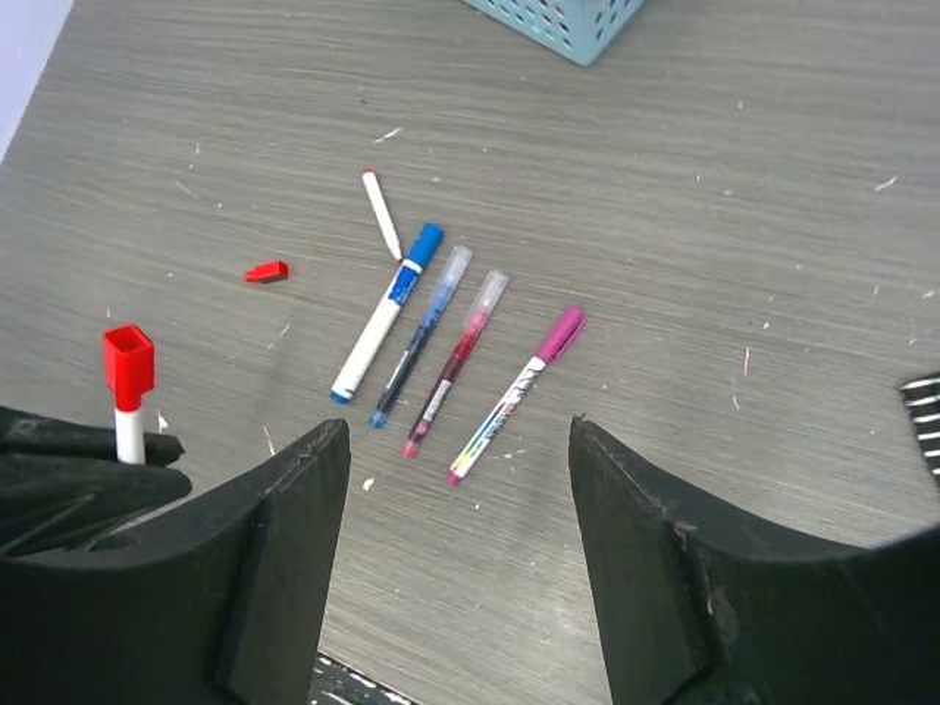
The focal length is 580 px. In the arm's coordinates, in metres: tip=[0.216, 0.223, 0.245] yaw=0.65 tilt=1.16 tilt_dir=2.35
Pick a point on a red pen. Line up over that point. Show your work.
Red pen: pixel (491, 290)
Going straight down, the gripper lands at: (560, 480)
Gap right in the picture: about -0.040 m
Gap up in the picture: about 0.127 m
Picture right, in the arm's axes = (cos(yaw), sin(yaw)) = (cos(0.65), sin(0.65)) = (0.796, 0.605)
Picture up, in the arm's axes = (-sin(yaw), cos(yaw)) = (-0.605, 0.796)
Move = gap right * picture right + gap up * picture up = -0.040 * (0.796, 0.605) + 0.127 * (-0.605, 0.796) = (-0.109, 0.077) m
Goal = tip + move = (0.216, 0.223) + (-0.109, 0.077) = (0.107, 0.300) m
Distance to move = sqrt((-0.109)^2 + 0.077^2) = 0.133 m
Lined up to begin with (within 0.02 m)? 0.133 >= 0.02, so no
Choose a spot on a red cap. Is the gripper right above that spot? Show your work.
Red cap: pixel (128, 348)
Going straight down, the gripper lands at: (560, 480)
Gap right in the picture: about -0.116 m
Gap up in the picture: about 0.031 m
Picture right, in the arm's axes = (cos(yaw), sin(yaw)) = (cos(0.65), sin(0.65)) = (0.796, 0.605)
Picture up, in the arm's axes = (-sin(yaw), cos(yaw)) = (-0.605, 0.796)
Move = gap right * picture right + gap up * picture up = -0.116 * (0.796, 0.605) + 0.031 * (-0.605, 0.796) = (-0.111, -0.046) m
Goal = tip + move = (0.216, 0.223) + (-0.111, -0.046) = (0.105, 0.177) m
Distance to move = sqrt((-0.111)^2 + (-0.046)^2) = 0.120 m
Lined up (within 0.02 m)? 0.120 >= 0.02, so no
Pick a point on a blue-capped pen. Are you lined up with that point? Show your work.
Blue-capped pen: pixel (458, 260)
Going straight down, the gripper lands at: (560, 480)
Gap right in the picture: about -0.063 m
Gap up in the picture: about 0.152 m
Picture right, in the arm's axes = (cos(yaw), sin(yaw)) = (cos(0.65), sin(0.65)) = (0.796, 0.605)
Picture up, in the arm's axes = (-sin(yaw), cos(yaw)) = (-0.605, 0.796)
Move = gap right * picture right + gap up * picture up = -0.063 * (0.796, 0.605) + 0.152 * (-0.605, 0.796) = (-0.142, 0.083) m
Goal = tip + move = (0.216, 0.223) + (-0.142, 0.083) = (0.074, 0.306) m
Distance to move = sqrt((-0.142)^2 + 0.083^2) = 0.164 m
Lined up (within 0.02 m)? 0.164 >= 0.02, so no
